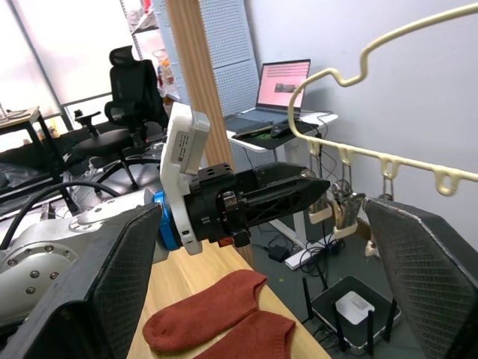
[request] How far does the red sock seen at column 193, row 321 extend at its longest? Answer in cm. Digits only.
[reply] 18
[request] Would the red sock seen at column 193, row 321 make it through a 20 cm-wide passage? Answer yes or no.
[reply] yes
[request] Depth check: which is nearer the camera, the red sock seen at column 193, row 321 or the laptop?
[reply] red sock
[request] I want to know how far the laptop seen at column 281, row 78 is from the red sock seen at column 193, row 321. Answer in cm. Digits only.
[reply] 119
